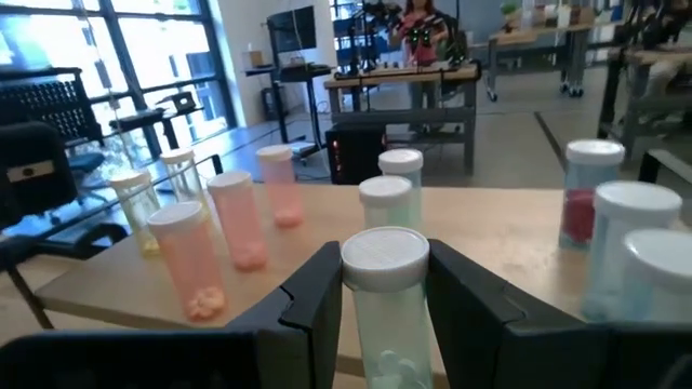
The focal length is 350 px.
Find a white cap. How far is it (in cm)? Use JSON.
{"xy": [385, 252], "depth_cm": 9.7}
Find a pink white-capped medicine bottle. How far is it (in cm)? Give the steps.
Location: (275, 156)
Edges: (272, 146), (293, 226)
Size in pixels = sqrt((293 - 272)**2 + (226 - 146)**2) = 83 px
Physical size ~ 6.6 cm
Depth = focal length * physical size / size in pixels = 350 * 6.6 / 83 = 27.8 cm
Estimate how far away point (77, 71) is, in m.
1.990
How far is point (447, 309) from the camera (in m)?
0.083
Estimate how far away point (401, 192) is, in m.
0.162
